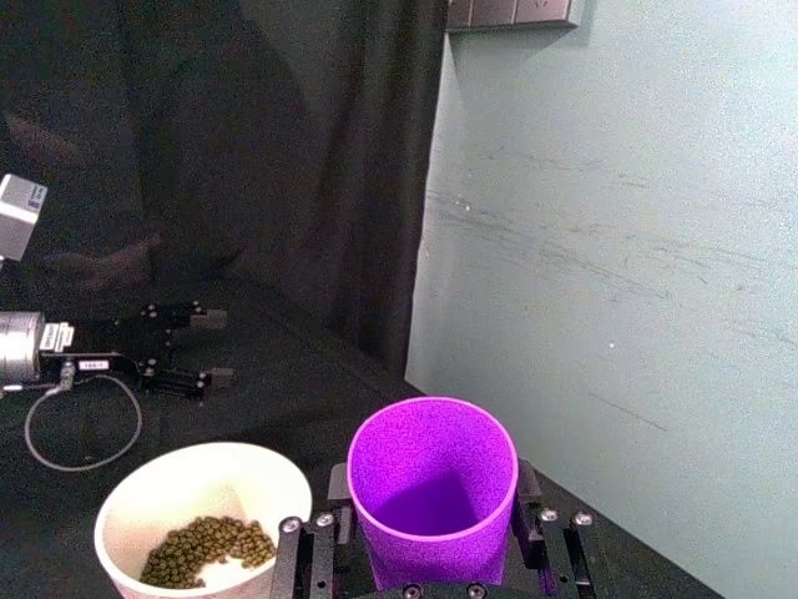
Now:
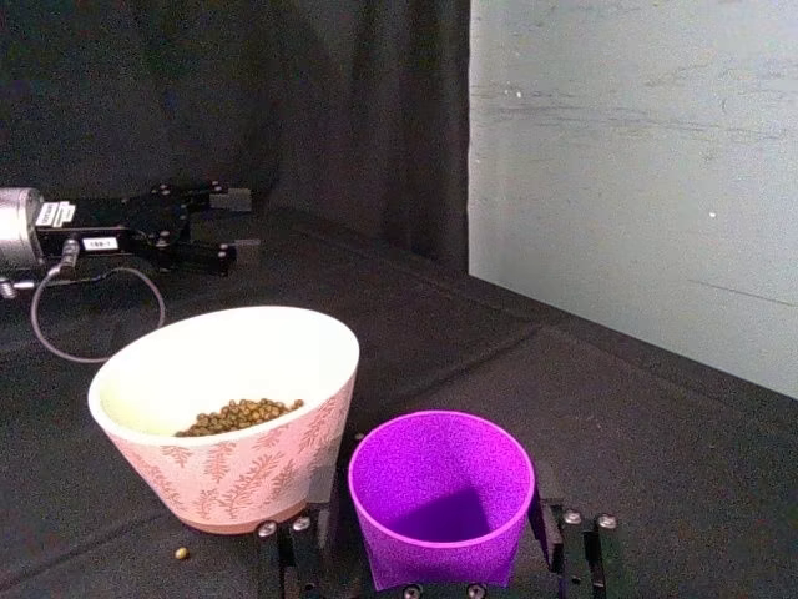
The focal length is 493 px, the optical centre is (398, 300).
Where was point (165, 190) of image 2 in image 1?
[152, 311]
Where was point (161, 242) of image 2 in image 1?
[149, 371]
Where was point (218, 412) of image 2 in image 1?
[187, 529]
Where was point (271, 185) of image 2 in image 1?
[236, 259]
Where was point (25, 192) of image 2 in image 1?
[34, 320]
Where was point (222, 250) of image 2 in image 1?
[201, 379]
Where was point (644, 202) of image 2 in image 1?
[560, 323]
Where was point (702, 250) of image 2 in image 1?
[602, 371]
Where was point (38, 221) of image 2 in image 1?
[41, 344]
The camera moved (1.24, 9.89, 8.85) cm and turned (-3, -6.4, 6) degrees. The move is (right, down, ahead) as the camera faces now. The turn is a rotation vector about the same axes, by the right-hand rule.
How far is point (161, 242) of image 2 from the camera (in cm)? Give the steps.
In image 1: (149, 371)
Lens distortion: small
Without the rotation = (149, 371) rotated by (3, 6.4, -6) degrees = (223, 364)
Disparity in y = 364 − 242 = 122 px
Pixels from centre = 364 − 300 = 64 px
Depth = (focal length × move down − pixels from centre × move ahead) / disparity = (493 × 9.89 − 64 × 8.85) / 122 = (4875.77 − 566.4) / 122 = 4309.37 / 122 = 35.3 cm
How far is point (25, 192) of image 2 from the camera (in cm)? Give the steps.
In image 1: (34, 320)
Lens distortion: small
Without the rotation = (34, 320) rotated by (3, 6.4, -6) degrees = (116, 326)
Disparity in y = 326 − 192 = 134 px
Pixels from centre = 326 − 300 = 26 px
Depth = (focal length × move down − pixels from centre × move ahead) / disparity = (493 × 9.89 − 26 × 8.85) / 134 = (4875.77 − 230.1) / 134 = 4645.67 / 134 = 34.7 cm
